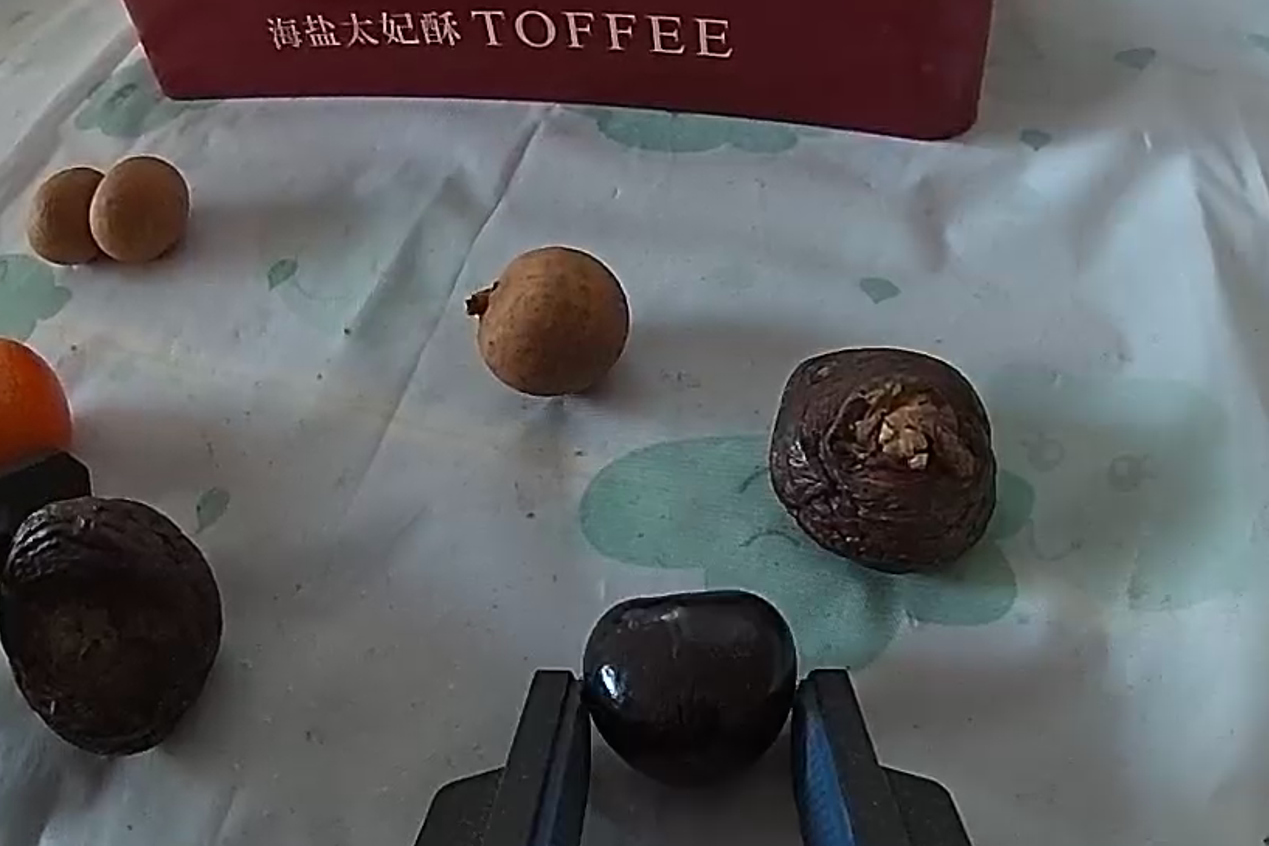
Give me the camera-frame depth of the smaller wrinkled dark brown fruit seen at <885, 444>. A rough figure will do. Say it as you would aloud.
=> Thirteen centimetres.
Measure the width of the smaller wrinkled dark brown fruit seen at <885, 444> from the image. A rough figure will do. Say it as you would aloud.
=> Three centimetres.
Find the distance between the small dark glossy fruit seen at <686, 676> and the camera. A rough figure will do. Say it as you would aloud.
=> Eleven centimetres.
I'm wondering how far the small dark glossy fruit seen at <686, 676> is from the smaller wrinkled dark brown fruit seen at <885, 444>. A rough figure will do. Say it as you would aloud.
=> Four centimetres.
